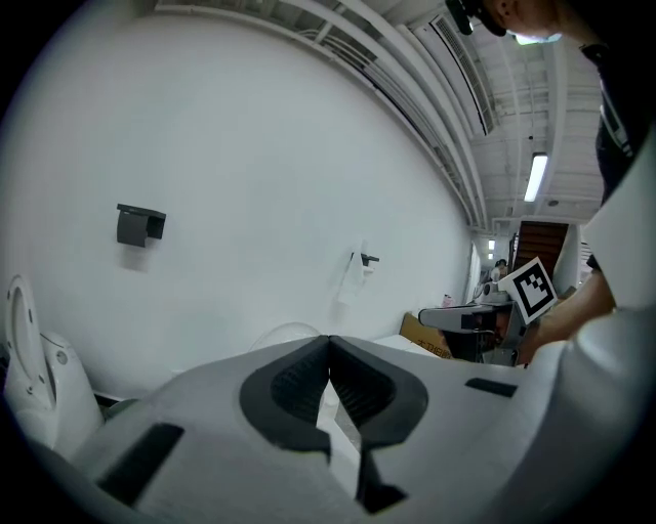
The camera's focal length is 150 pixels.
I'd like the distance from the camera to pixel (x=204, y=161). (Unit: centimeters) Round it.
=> About 48 centimeters.
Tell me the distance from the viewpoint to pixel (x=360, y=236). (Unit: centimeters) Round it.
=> About 101 centimeters.
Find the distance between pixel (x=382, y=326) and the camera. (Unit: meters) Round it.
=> About 1.29 meters.
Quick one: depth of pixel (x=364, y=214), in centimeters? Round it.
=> About 102 centimeters.
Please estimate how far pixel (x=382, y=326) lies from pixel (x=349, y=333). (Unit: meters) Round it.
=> About 0.42 meters.
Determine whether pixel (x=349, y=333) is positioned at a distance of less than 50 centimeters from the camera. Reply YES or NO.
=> NO.
